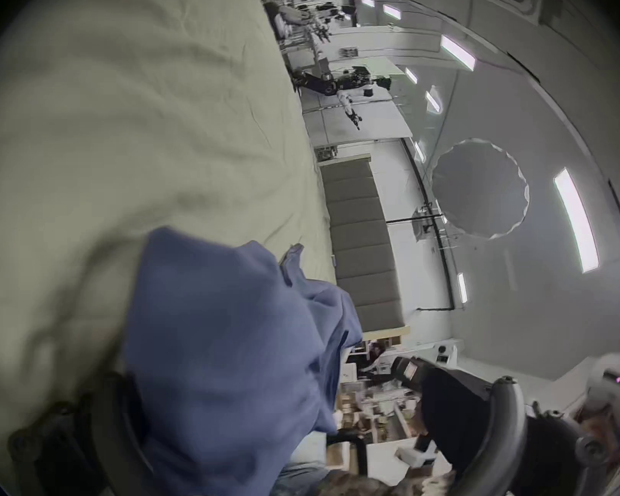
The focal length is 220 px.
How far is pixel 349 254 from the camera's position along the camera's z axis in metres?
1.238

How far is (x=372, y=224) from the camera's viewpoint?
4.138ft

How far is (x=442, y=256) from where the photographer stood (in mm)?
6189

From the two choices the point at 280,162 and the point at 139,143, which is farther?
the point at 280,162

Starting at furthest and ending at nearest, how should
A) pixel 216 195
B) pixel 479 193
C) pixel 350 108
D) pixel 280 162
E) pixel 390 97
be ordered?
pixel 390 97 > pixel 350 108 > pixel 479 193 > pixel 280 162 > pixel 216 195

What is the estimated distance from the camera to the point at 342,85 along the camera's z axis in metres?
2.197

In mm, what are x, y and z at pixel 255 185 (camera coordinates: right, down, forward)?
(-55, -64, 209)

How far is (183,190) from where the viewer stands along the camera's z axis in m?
0.101

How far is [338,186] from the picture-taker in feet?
4.542

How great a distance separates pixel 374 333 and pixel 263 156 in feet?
3.585

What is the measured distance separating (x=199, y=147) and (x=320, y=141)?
3.199 metres

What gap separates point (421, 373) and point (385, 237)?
103.8cm

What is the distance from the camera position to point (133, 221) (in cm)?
6.7

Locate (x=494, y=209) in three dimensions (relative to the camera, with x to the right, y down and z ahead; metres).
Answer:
(1.409, -0.328, 1.263)

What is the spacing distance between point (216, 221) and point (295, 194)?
29.5 centimetres

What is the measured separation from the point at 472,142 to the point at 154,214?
81.82 inches

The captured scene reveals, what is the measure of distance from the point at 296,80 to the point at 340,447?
3001 millimetres

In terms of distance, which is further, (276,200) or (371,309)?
(371,309)

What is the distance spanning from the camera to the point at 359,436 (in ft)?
1.267

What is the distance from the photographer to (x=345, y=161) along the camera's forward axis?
4.722 ft

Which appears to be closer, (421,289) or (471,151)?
(471,151)

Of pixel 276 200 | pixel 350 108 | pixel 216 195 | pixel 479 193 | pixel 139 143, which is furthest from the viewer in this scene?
pixel 350 108

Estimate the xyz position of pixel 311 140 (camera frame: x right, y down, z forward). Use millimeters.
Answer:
(22, -1592, 2974)
